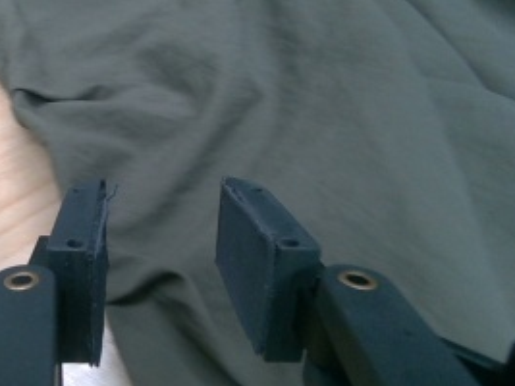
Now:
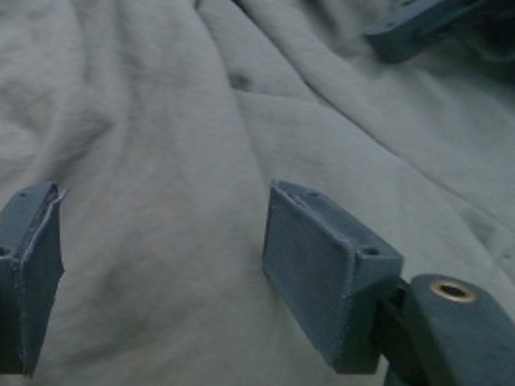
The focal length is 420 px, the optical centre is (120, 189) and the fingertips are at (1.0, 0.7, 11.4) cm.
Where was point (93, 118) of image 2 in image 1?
[250, 87]
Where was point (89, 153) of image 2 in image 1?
[244, 120]
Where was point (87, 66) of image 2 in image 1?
[242, 36]
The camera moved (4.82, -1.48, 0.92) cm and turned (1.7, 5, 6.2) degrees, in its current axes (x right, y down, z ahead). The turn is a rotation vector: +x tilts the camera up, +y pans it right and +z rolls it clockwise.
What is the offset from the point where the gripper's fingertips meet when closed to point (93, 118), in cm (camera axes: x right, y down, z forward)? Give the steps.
Same point in image 1: (250, 87)
Lens distortion: small
Corrected for the turn = (250, 87) rotated by (-1.7, -5, -6.2) degrees = (199, 91)
Parallax in x = 199 − 93 = 106 px
Pixels from centre = 199 − 120 = 79 px
Depth = (focal length × move right − pixels from centre × move ahead) / parallax = (420 × 4.82 − 79 × 0.92) / 106 = (2024.4 − 72.68) / 106 = 1951.72 / 106 = 18.4 cm
Right of the camera = (x − centre x) × depth / focal length = (93 − 120) × 18.4 / 420 = -1.2 cm
Down from the camera = (y − centre y) × depth / focal length = (118 − 189) × 18.4 / 420 = -3.1 cm
From the fingertips = (right, down, depth) − fingertips = (-1.2, -3.1, 18.4) − (1.0, 0.7, 11.4) = (-2.2, -3.8, 7.0) cm
Between the fingers? no
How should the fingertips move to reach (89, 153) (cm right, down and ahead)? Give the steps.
Same point in image 1: (244, 120)
Lens distortion: small
Corrected for the turn = (244, 120) rotated by (-1.7, -5, -6.2) degrees = (197, 123)
Parallax in x = 197 − 89 = 108 px
Pixels from centre = 197 − 120 = 77 px
Depth = (focal length × move right − pixels from centre × move ahead) / parallax = (420 × 4.82 − 77 × 0.92) / 108 = (2024.4 − 70.84) / 108 = 1953.56 / 108 = 18.1 cm
Right of the camera = (x − centre x) × depth / focal length = (89 − 120) × 18.1 / 420 = -1.3 cm
Down from the camera = (y − centre y) × depth / focal length = (153 − 189) × 18.1 / 420 = -1.6 cm
From the fingertips = (right, down, depth) − fingertips = (-1.3, -1.6, 18.1) − (1.0, 0.7, 11.4) = (-2.3, -2.3, 6.7) cm
Between the fingers? no
